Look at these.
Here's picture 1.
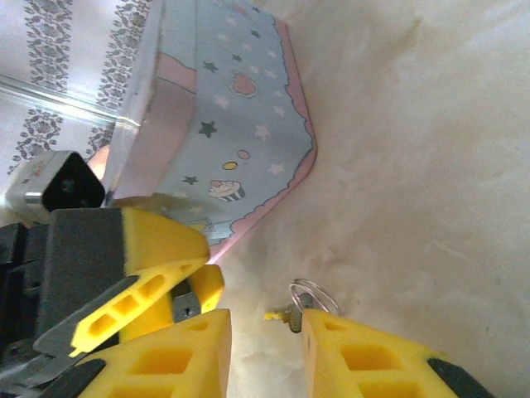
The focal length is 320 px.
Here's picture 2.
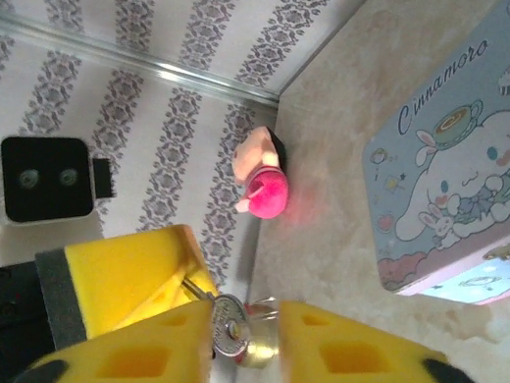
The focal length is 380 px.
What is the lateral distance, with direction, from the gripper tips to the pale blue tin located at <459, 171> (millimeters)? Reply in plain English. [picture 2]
Roughly 122 mm to the right for the pale blue tin located at <459, 171>.

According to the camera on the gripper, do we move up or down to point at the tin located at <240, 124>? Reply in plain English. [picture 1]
Nudge it up.

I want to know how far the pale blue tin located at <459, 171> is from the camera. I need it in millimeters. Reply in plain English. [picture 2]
Close to 219 mm.

